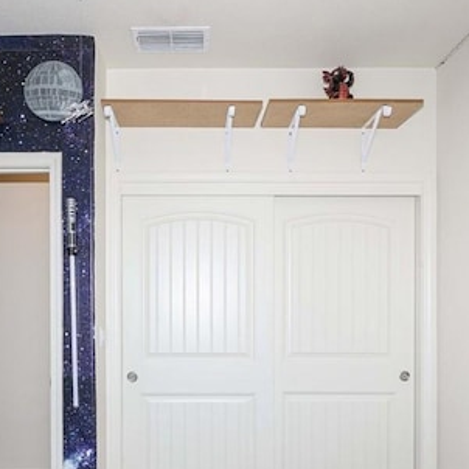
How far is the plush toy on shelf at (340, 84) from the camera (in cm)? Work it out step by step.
Edges: (339, 66), (339, 100)
Actual size ≈ 17.4 cm
Size in pixels = 100 - 66 = 34 px
Focal length ≈ 540 px
Distance = focal length × actual size / size in pixels = 540 × 17.4 / 34 = 276.4 cm
